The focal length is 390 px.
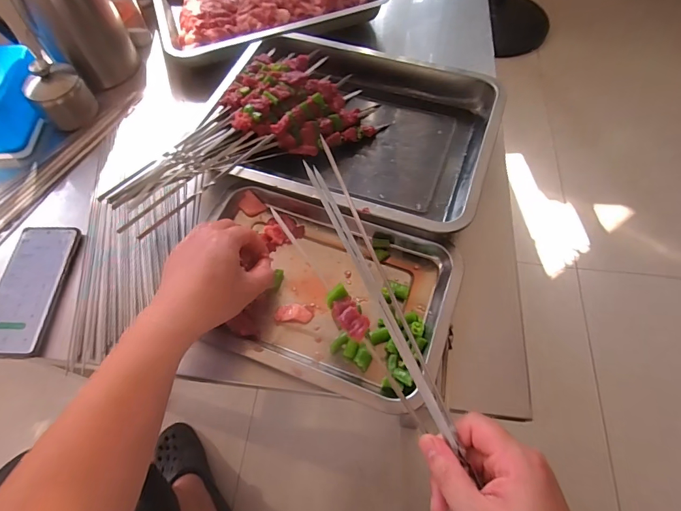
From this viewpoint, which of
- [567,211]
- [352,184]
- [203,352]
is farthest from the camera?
[567,211]

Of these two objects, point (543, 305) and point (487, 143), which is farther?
point (543, 305)

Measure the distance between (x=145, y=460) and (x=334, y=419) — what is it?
0.611m

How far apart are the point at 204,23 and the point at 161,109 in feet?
0.560

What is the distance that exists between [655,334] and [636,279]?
0.487 ft

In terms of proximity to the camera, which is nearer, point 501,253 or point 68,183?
point 501,253

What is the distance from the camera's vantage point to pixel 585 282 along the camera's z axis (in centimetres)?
110.9

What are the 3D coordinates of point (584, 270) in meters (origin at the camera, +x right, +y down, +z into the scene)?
(0.682, 0.043, 1.123)

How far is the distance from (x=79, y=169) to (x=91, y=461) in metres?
0.428

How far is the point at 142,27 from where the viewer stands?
27.15 inches

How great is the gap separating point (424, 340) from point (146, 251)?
347 millimetres

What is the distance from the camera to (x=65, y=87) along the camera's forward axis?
0.561m

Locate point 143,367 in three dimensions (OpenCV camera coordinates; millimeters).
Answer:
(-164, 93, 320)

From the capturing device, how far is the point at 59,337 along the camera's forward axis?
1.435 feet

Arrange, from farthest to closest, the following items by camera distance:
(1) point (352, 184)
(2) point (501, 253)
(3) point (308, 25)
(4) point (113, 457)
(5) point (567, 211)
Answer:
(5) point (567, 211) > (3) point (308, 25) > (1) point (352, 184) > (2) point (501, 253) > (4) point (113, 457)

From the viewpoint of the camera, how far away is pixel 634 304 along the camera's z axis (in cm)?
107.9

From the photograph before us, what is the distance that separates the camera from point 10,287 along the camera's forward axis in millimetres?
456

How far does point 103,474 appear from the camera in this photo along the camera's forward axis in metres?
0.299

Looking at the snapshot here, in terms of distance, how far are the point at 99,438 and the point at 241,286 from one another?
0.165 m

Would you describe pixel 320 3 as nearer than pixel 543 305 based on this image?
Yes

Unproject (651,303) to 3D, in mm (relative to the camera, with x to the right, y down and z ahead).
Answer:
(829, 130, 1075)

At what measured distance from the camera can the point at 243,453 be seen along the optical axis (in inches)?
35.06

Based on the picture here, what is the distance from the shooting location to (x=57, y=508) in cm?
27.5
